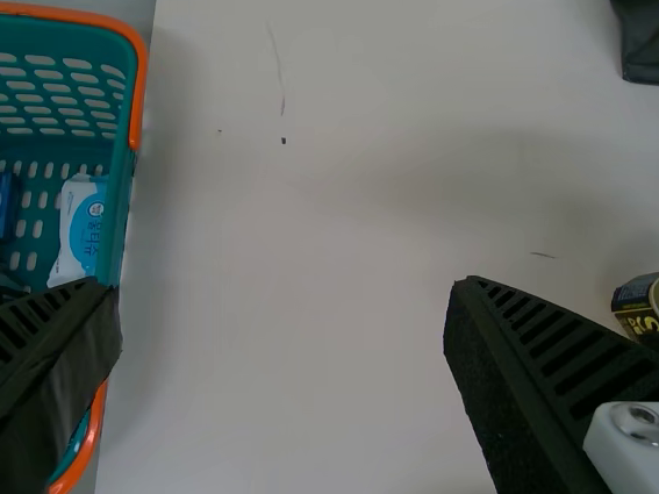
[request] Is the white-and-blue soft packet more distant from the camera than 0.8 meters?
[reply] No
[request] Find the depth of the surface at (523, 313).
[reply] 0.096 meters
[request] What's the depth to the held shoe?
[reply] No held shoe in this image
